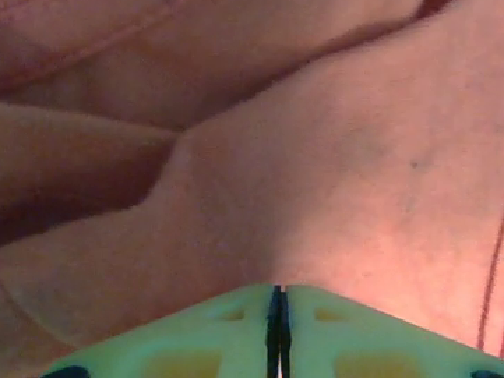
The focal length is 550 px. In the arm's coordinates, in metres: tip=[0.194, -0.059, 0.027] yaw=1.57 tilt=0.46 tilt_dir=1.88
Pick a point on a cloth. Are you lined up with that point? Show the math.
Cloth: at (183, 77)
Where the gripper would land: (259, 283)
Error right in the picture ≈ -0.010 m
Error up in the picture ≈ 0.039 m
Picture right, in the arm's axes = (cos(yaw), sin(yaw)) = (cos(1.57), sin(1.57)) = (0.001, 1.000)
Picture up, in the arm's axes = (-sin(yaw), cos(yaw)) = (-1.000, 0.001)
Move = error right × picture right + error up × picture up = -0.010 × (0.001, 1.000) + 0.039 × (-1.000, 0.001) = (-0.039, -0.010) m
New position = tip + move = (0.194, -0.059) + (-0.039, -0.010) = (0.155, -0.069) m
Length of the move = √((-0.039)² + (-0.010)²) = 0.040 m
Lined up (within 0.02 m)? 0.040 ≥ 0.02, so no
